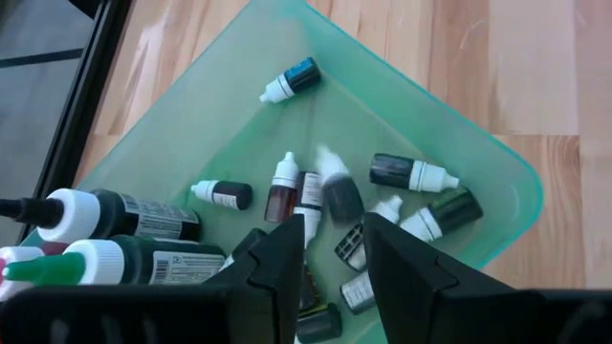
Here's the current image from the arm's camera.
### the small dark food coloring bottle near (x=228, y=194) broader than 3 centimetres
Answer yes or no.
no

### Quick one: depth of the small dark food coloring bottle near (x=228, y=194) (centimeters)? Round it. Don't use digits.
twenty-one centimetres

### How far is it from the white cap near (x=75, y=227) over to the small dark food coloring bottle near (x=228, y=194) (centimeters)? Round it. Don't use digits.
nine centimetres

### Compute the depth of the white cap near (x=75, y=227) in camera coordinates. Measure in centimeters. Round it. Don't use digits.
fifteen centimetres

